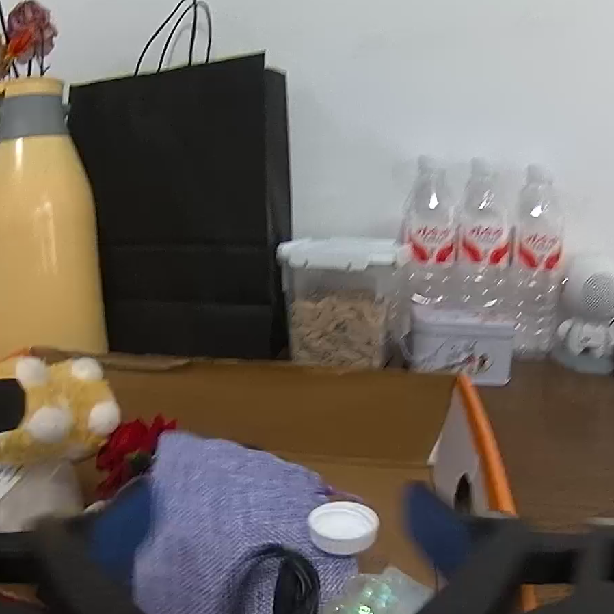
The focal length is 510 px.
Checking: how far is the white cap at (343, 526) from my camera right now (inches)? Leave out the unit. 8.4
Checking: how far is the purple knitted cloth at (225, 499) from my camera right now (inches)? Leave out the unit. 9.2
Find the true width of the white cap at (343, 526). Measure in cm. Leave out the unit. 3.0
